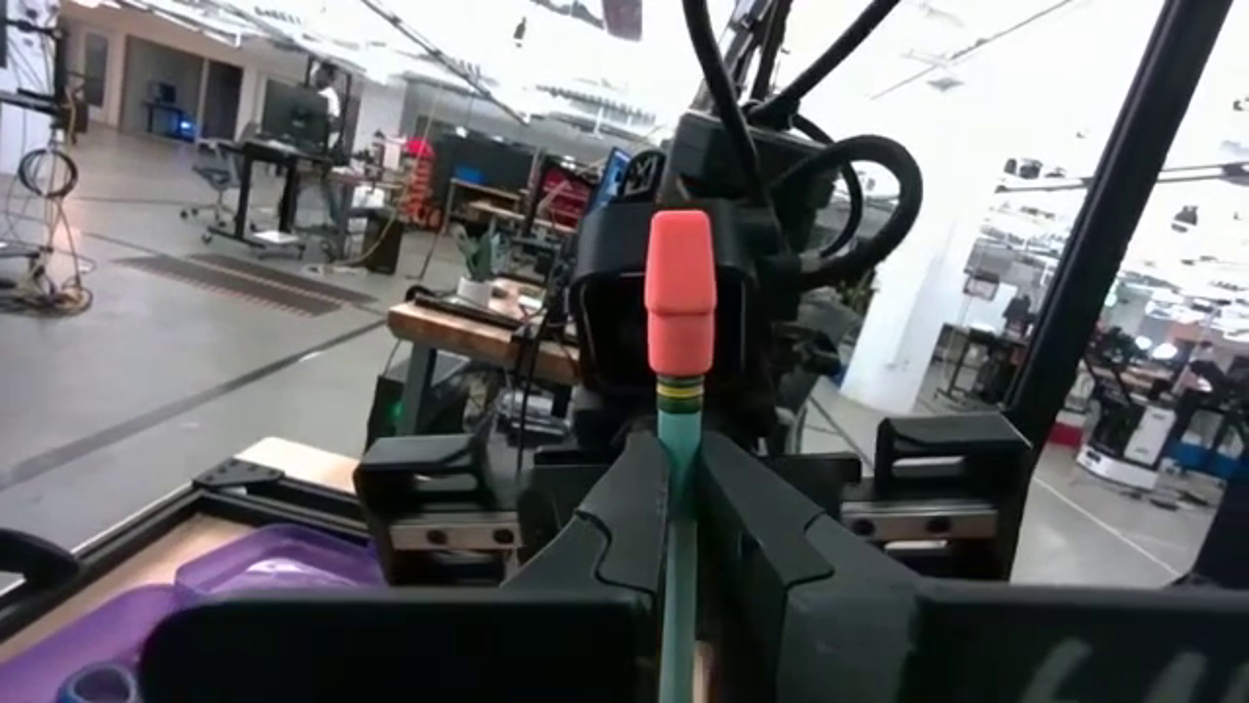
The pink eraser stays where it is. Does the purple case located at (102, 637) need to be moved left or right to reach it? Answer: Right.
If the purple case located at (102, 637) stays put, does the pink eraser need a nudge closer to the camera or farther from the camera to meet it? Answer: Farther.
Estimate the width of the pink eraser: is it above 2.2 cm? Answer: No.
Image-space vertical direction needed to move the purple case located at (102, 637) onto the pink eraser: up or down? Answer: Up.
